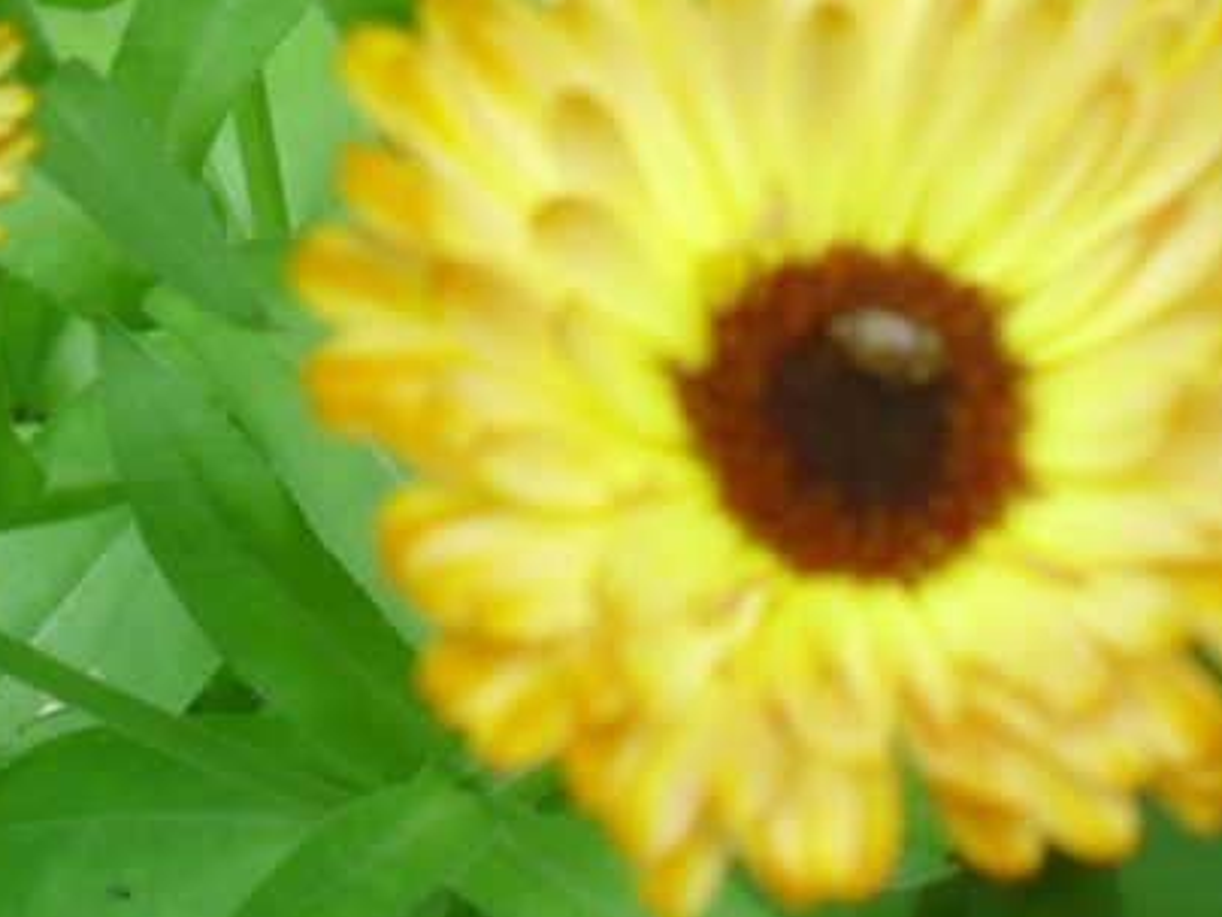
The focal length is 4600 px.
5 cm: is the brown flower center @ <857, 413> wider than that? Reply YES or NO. NO
